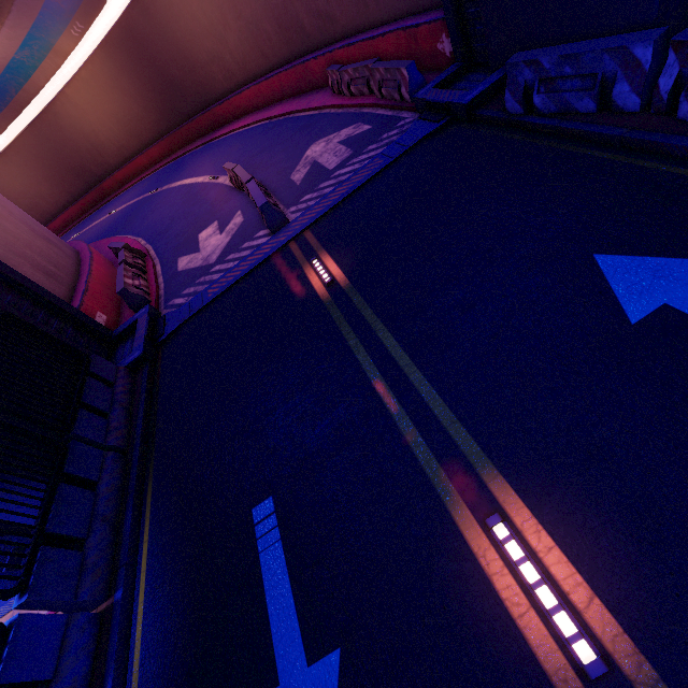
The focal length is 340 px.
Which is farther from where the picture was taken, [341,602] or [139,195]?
[139,195]

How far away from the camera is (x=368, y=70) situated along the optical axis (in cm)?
1188

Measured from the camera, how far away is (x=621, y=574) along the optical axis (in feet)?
9.04

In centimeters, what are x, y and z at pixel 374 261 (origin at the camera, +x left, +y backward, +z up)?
(-60, -678, 162)

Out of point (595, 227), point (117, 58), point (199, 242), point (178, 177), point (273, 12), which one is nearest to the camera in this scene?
point (595, 227)

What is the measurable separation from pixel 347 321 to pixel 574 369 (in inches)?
137

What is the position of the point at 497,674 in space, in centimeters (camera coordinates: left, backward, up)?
(-124, -278, -267)

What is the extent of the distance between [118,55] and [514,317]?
111 ft

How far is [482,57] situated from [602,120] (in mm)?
4969

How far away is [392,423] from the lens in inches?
179

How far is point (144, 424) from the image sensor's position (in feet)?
23.9

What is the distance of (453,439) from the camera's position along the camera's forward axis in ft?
13.2

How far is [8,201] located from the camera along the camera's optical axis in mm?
14148

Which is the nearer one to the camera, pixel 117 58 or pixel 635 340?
pixel 635 340

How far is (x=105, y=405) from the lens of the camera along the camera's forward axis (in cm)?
731

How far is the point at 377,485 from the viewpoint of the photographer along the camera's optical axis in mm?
4156

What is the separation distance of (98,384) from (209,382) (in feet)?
8.45

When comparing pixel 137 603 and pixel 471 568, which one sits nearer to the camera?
pixel 471 568

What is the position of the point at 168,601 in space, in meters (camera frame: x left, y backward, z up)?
(2.38, -4.66, -3.49)

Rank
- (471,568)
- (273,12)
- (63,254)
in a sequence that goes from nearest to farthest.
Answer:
(471,568), (63,254), (273,12)

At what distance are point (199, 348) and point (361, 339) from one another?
4.51 meters

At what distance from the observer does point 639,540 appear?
9.24 ft

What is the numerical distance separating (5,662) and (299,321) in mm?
5798
